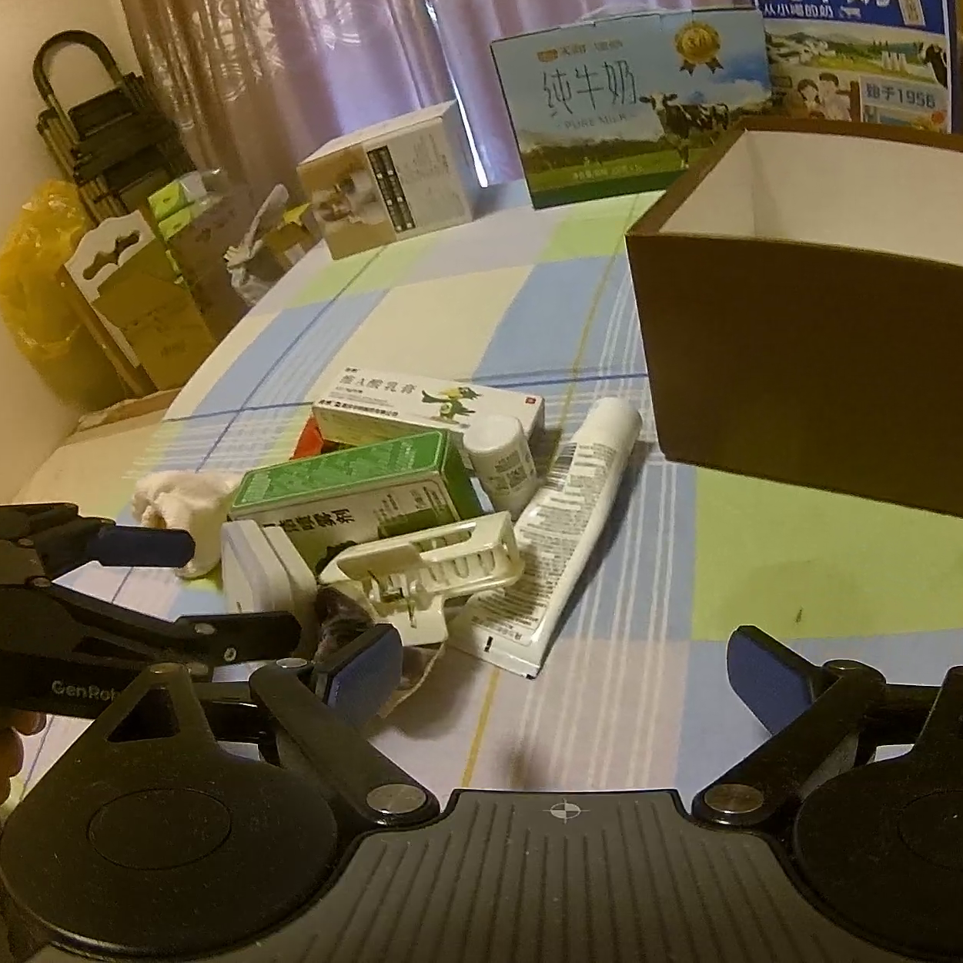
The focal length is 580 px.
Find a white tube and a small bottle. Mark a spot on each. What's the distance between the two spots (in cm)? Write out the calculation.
White tube: at (508, 627), depth ≈ 23.1 cm
Small bottle: at (495, 443), depth ≈ 25.0 cm
Offset across the image ≈ 7.7 cm
Depth offset = 25.0 − 23.1 = 1.9 cm
Total distance = √(offset across the image² + depth offset²) = √(7.7² + 1.9²) = 7.9 cm
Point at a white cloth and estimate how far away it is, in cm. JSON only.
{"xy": [174, 499], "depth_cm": 26.8}
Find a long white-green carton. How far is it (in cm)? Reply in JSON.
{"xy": [401, 485], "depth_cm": 23.5}
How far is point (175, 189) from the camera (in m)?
1.07
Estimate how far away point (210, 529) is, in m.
0.28
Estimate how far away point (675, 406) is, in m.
0.26
